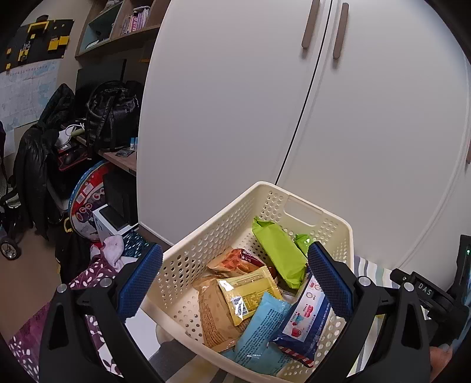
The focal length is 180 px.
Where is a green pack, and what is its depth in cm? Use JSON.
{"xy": [278, 250], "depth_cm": 24.2}
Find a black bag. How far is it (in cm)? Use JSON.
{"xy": [112, 118], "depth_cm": 60.0}
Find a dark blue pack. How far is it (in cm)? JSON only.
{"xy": [306, 321], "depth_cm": 12.9}
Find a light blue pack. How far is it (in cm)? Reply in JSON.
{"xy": [262, 330], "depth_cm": 14.2}
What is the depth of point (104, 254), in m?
0.548
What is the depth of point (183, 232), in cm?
57.5
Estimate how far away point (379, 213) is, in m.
0.305
